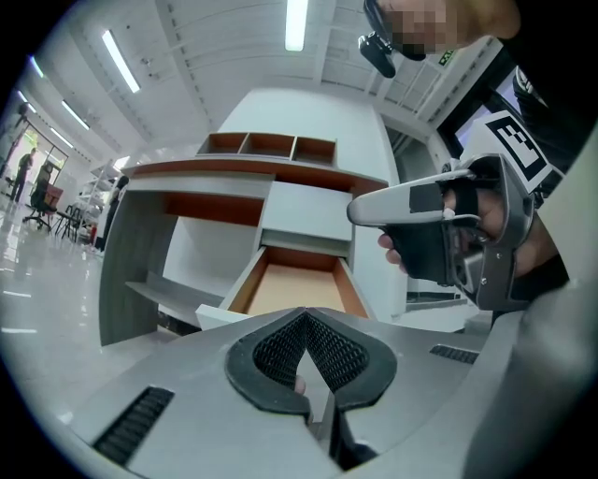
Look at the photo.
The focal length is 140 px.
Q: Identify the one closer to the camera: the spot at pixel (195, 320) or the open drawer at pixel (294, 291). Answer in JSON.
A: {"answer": "open drawer at pixel (294, 291)"}
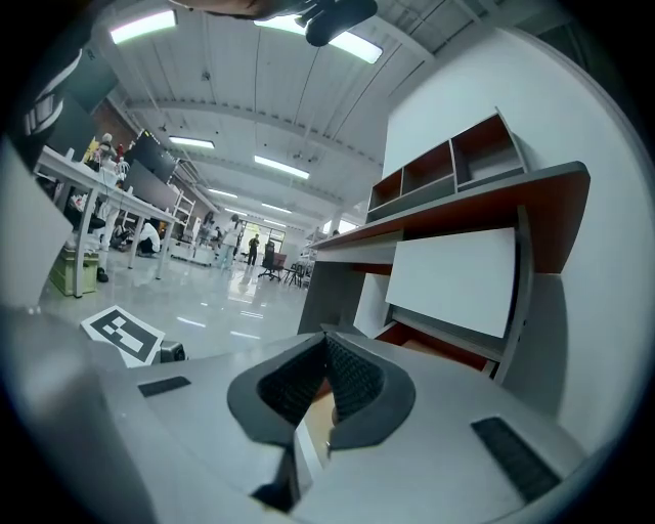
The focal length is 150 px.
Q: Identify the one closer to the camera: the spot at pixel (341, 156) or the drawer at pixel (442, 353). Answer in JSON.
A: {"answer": "drawer at pixel (442, 353)"}
